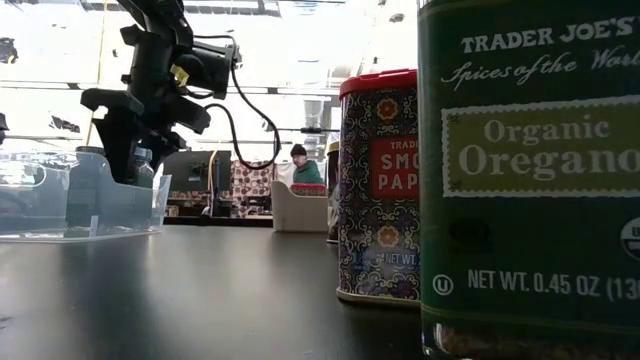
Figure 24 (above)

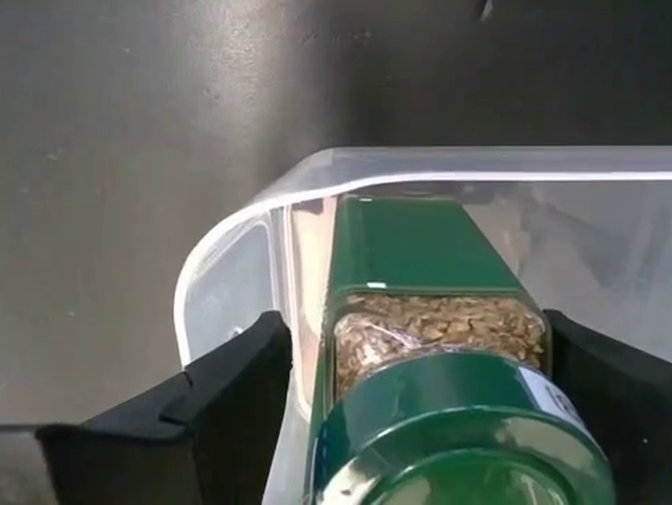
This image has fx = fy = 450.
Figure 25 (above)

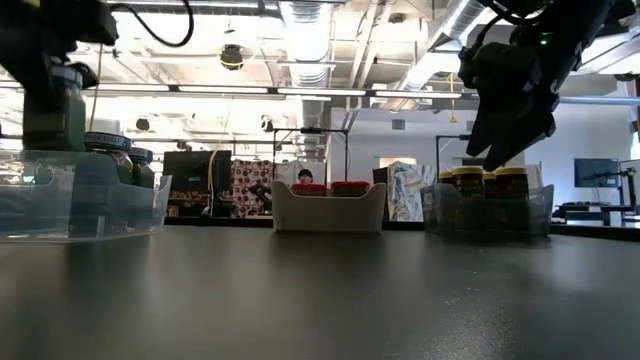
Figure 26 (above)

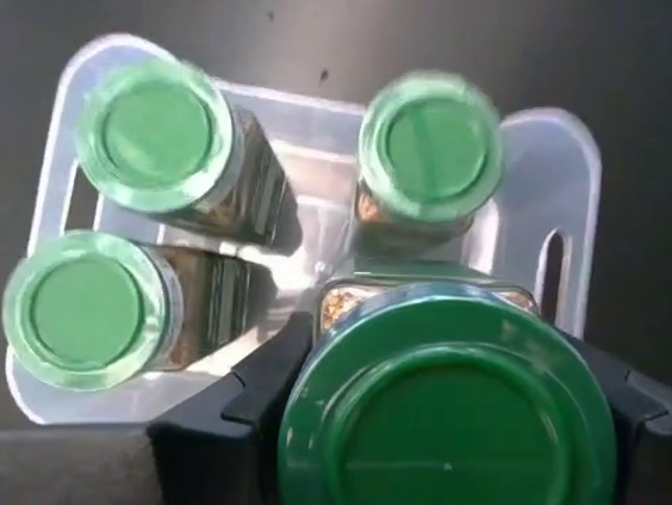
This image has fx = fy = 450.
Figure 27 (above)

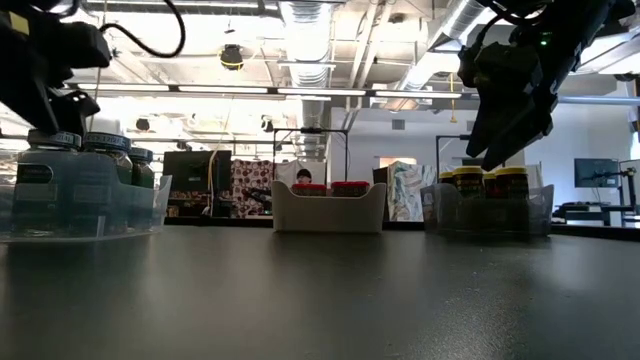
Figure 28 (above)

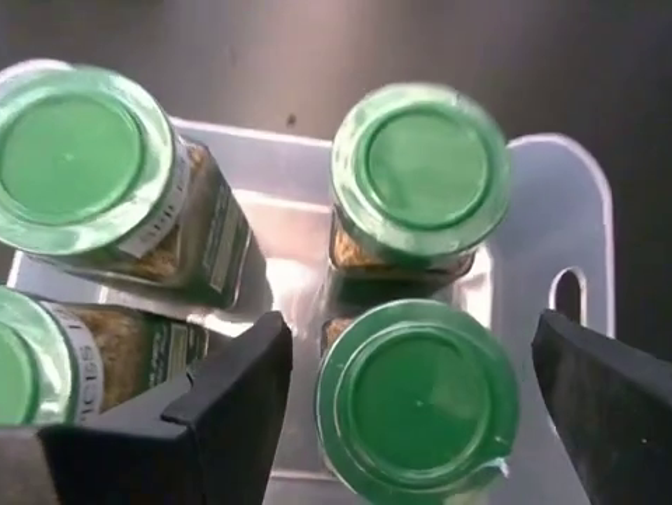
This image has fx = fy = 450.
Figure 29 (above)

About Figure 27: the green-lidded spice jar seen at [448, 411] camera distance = 58 millimetres.
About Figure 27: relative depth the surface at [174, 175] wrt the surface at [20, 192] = -109 millimetres.
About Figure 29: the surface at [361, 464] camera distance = 90 millimetres.
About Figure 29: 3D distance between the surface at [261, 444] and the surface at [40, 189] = 71 millimetres.
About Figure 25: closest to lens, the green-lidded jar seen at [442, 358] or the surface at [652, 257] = The green-lidded jar seen at [442, 358].
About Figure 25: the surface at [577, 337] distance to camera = 85 millimetres.
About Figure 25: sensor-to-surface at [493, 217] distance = 159 millimetres.
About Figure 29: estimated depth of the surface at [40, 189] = 101 millimetres.
